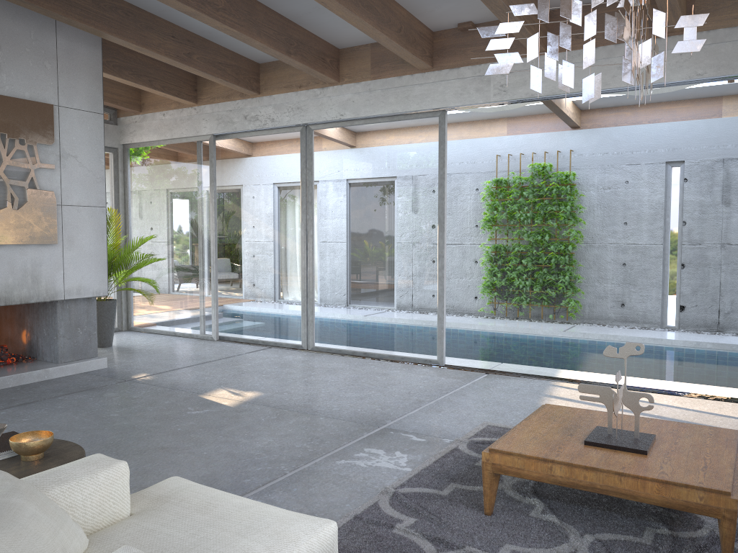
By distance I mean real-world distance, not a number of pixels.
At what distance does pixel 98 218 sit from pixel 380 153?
3.10 meters

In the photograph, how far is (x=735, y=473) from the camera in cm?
290

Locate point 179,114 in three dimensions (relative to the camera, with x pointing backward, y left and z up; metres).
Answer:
(-8.59, 2.54, 2.17)

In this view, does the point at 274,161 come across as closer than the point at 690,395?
No

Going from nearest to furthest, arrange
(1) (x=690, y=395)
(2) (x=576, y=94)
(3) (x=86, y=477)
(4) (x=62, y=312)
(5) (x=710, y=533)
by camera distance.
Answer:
(3) (x=86, y=477), (5) (x=710, y=533), (1) (x=690, y=395), (2) (x=576, y=94), (4) (x=62, y=312)

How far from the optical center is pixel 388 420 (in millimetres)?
4879

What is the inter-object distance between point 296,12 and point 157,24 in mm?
1458

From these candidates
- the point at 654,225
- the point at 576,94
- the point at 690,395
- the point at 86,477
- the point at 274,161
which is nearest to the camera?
the point at 86,477

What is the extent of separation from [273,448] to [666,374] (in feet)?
15.1

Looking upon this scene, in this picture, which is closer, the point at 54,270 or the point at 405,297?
the point at 54,270

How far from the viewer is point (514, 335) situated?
30.8ft

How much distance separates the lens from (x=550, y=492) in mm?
3497

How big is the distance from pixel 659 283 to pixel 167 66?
24.7ft

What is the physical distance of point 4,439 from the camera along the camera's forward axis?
2974 mm

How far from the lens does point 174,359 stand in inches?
286

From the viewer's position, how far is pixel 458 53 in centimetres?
646

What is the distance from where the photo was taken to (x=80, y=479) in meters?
2.41

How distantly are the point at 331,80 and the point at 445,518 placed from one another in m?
5.28

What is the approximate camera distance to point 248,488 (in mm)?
3574

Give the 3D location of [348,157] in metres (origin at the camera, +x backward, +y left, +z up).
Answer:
(-7.42, 0.24, 1.38)

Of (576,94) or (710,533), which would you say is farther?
(576,94)

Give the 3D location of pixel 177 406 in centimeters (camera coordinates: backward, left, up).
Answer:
(-529, 158, -108)

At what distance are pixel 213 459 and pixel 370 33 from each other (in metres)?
3.87
